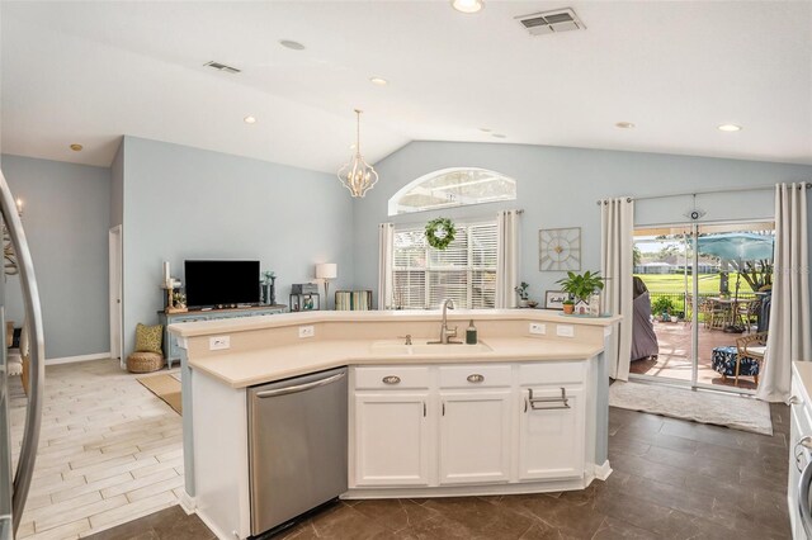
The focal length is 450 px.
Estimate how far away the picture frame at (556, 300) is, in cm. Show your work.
Edge pixels: (544, 298), (568, 298)
True size ≈ 31.6 cm
Apparent size = 568 - 544 = 24 px
Distance = focal length · true size / apparent size = 450 · 31.6 / 24 = 592.5 cm
